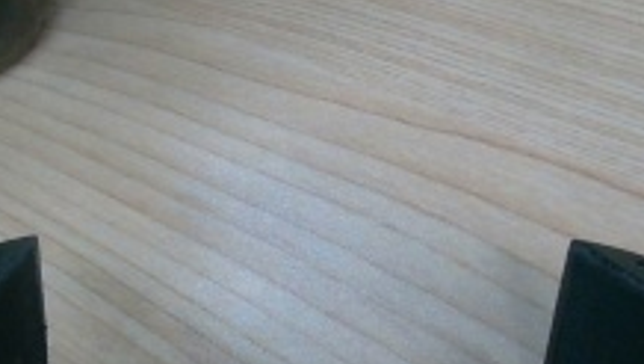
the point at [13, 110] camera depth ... 15.2 centimeters
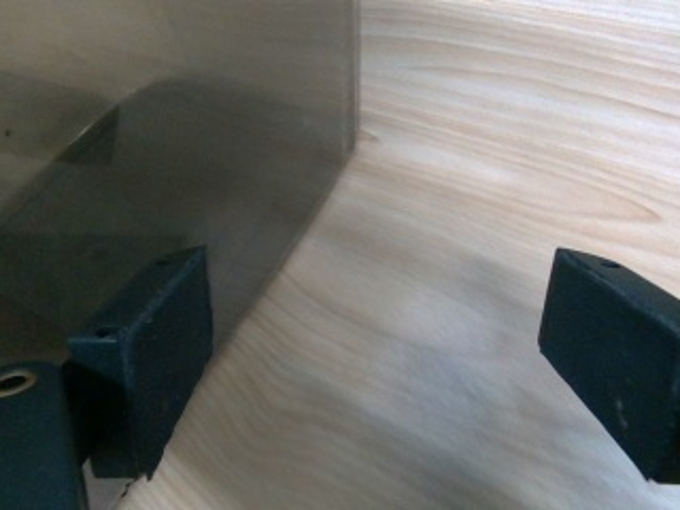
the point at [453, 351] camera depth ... 12.9 centimeters
